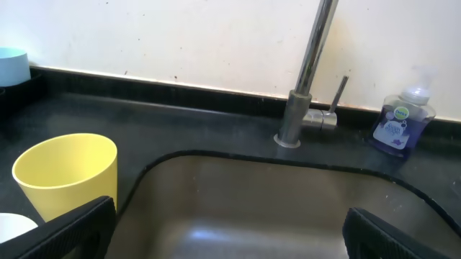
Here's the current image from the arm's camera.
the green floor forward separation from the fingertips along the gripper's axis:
Not in the image
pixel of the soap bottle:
(403,118)
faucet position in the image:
(310,72)
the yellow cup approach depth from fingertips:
11 cm
